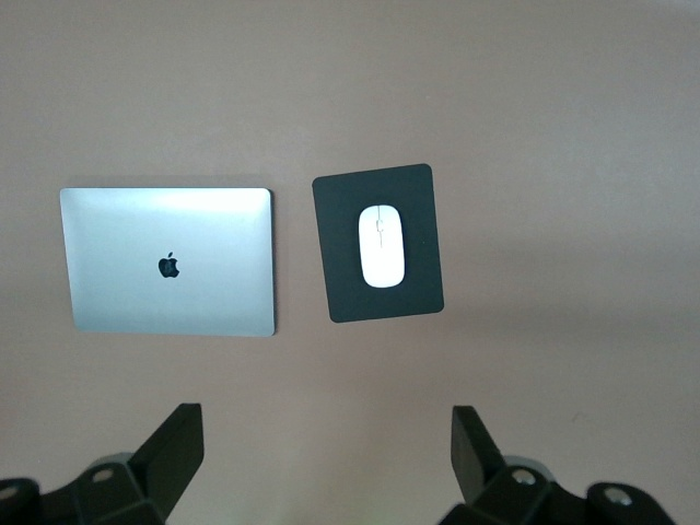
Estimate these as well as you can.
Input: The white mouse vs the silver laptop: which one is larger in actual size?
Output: the silver laptop
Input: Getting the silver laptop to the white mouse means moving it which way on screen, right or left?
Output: right
